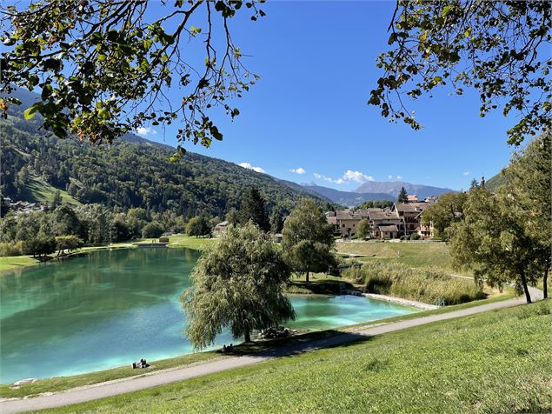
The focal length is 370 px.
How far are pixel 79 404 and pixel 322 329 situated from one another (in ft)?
65.7

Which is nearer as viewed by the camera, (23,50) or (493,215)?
(23,50)

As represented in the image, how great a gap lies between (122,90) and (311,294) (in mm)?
43289

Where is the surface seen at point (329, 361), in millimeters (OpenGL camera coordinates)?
(2112, -6145, -14680)

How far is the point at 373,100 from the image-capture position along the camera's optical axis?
13.9ft

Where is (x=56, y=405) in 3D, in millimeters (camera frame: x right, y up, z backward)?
(-9202, -8344, -15484)

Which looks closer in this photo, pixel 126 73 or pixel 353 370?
pixel 126 73

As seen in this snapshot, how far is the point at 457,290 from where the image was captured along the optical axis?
3831 cm

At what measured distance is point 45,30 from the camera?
14.0 feet

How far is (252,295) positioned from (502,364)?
60.3 feet

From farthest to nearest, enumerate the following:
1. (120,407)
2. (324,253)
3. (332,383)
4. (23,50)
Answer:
(324,253), (120,407), (332,383), (23,50)

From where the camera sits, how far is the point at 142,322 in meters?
33.7

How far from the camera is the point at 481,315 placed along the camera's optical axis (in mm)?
22484

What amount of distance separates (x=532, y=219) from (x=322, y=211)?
34.0m

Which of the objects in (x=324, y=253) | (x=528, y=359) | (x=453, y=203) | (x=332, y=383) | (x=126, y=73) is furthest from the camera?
(x=453, y=203)

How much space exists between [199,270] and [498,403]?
885 inches

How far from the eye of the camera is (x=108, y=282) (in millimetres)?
57000

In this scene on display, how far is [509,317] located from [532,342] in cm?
839

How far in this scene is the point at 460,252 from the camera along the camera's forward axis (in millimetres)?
29109

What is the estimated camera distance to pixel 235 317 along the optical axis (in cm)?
2388

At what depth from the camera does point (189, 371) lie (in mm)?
19359

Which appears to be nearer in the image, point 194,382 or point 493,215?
point 194,382

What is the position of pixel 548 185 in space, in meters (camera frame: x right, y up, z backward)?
(13.25, 1.03, -17.89)
